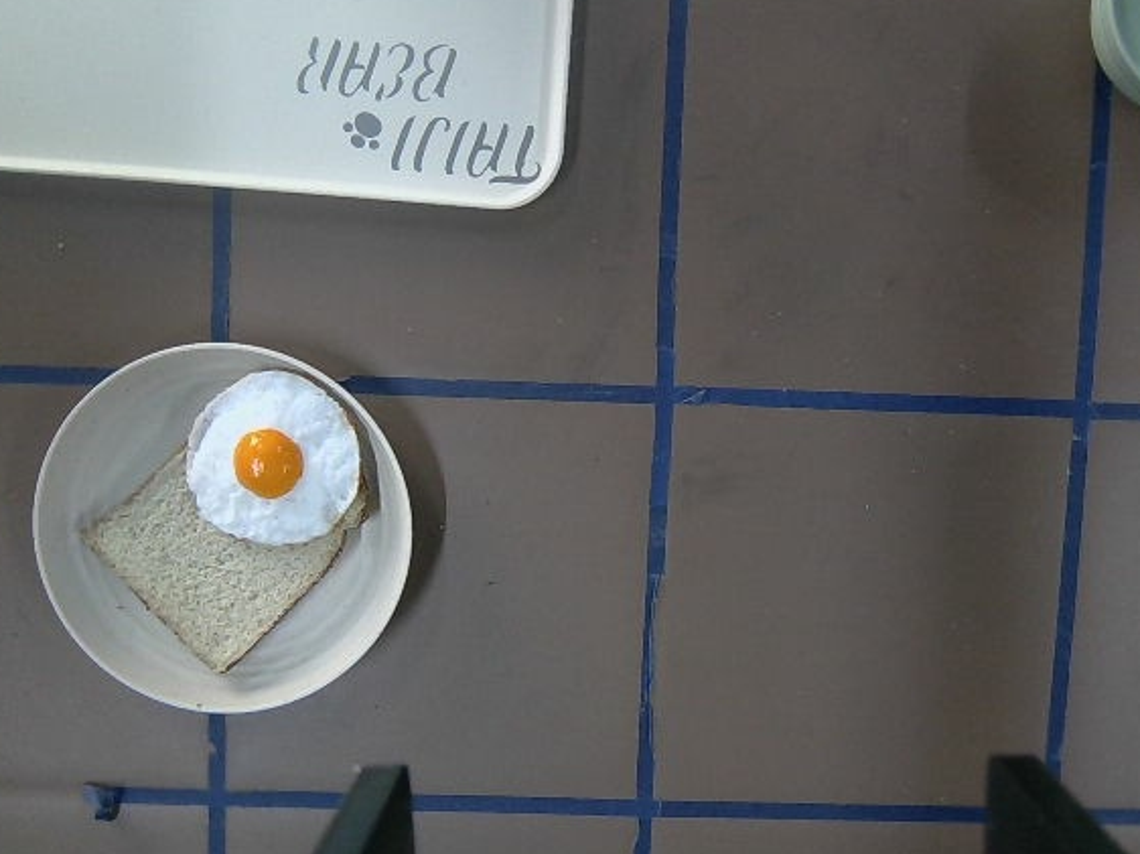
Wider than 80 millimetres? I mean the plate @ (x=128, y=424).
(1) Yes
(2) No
1
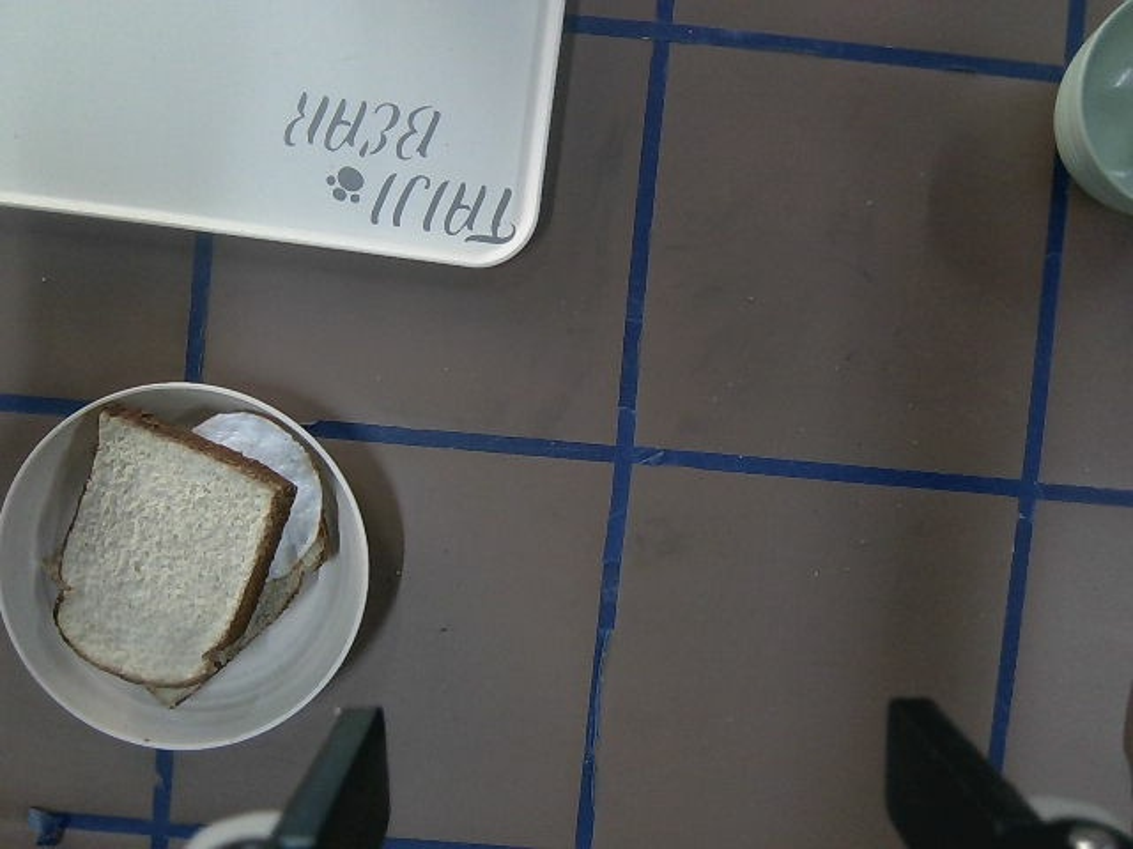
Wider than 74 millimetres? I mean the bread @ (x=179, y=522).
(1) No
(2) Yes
2
